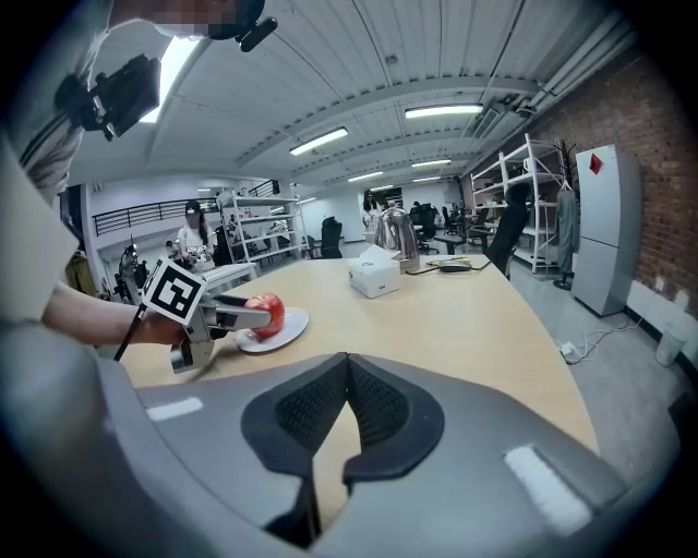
(1) Looking at this photo, what's the depth of pixel (315, 186)? Give it in metres.
Solution: 5.13 metres.
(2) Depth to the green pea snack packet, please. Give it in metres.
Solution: Not in view.
(3) Say how far pixel (277, 257) is from pixel (343, 179). Give it in metres.
Solution: 3.26 metres.
(4) Let me know the depth of the apple. Give it in metres.
Solution: 0.28 metres.
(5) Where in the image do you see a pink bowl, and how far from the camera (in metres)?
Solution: Not in the image.
